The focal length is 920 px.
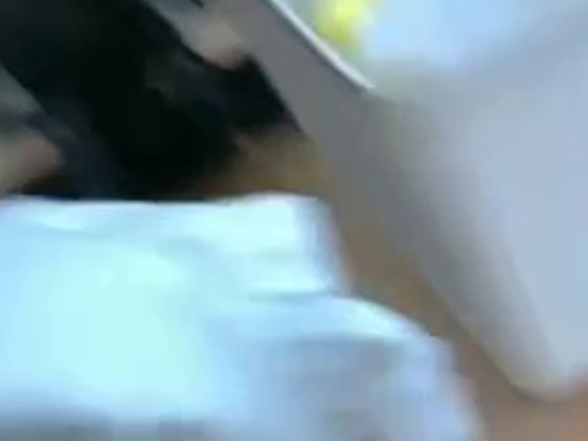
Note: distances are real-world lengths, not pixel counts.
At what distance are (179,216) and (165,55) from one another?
492 mm

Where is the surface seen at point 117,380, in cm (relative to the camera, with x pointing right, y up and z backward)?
(-2.9, -2.8, -16.5)

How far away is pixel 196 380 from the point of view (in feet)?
0.55

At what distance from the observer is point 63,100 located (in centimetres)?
65.5

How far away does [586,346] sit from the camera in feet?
1.35

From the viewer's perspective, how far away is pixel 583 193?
0.35 m

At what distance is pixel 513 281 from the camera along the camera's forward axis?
0.36 metres

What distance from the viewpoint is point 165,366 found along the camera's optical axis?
16.8cm

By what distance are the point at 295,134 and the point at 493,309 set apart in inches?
12.45

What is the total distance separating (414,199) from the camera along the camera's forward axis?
14.05 inches

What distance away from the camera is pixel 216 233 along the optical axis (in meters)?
0.19

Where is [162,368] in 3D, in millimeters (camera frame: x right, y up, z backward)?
(-22, -26, -167)

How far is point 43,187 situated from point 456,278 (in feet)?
1.34

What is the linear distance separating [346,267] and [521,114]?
26.5cm

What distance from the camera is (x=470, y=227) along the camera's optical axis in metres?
0.34

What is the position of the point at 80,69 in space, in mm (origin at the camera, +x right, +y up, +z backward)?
(-130, 94, -640)
